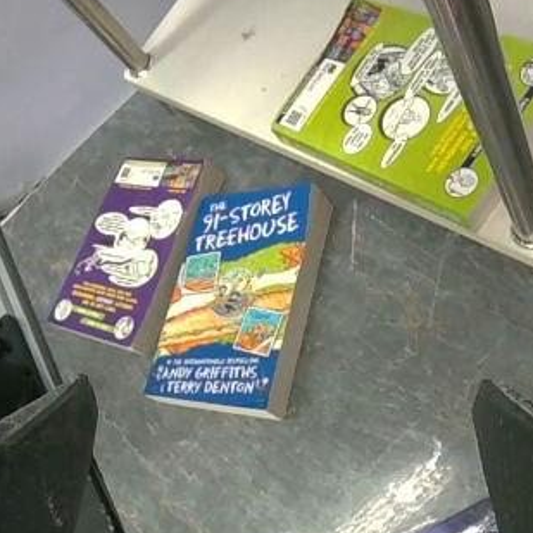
- Sanity check: how long is the cover at pixel column 221, row 338 really? Round it.
- 20 cm
- Distance of the cover at pixel column 221, row 338 from the lens? Round it.
- 57 cm
